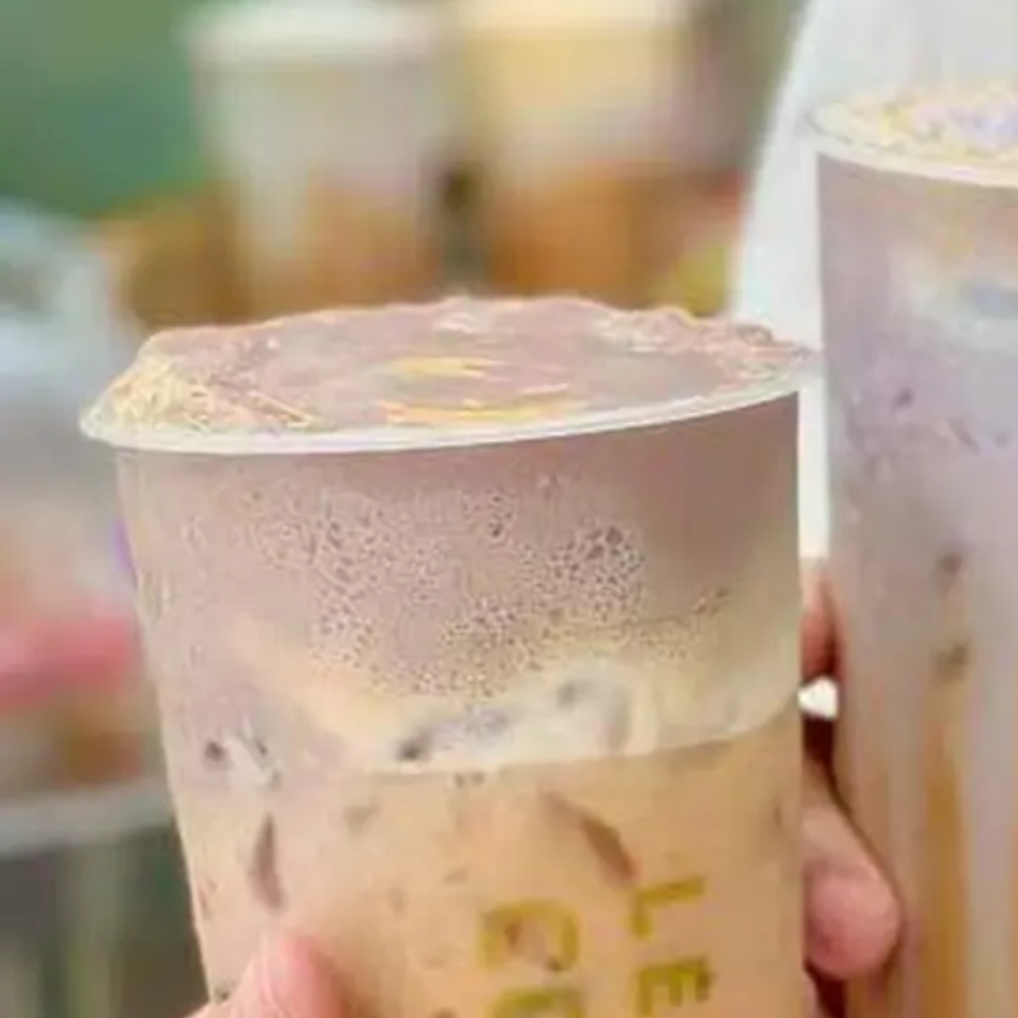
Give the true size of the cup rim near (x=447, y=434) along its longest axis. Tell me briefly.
Around 8.9cm, longest side.
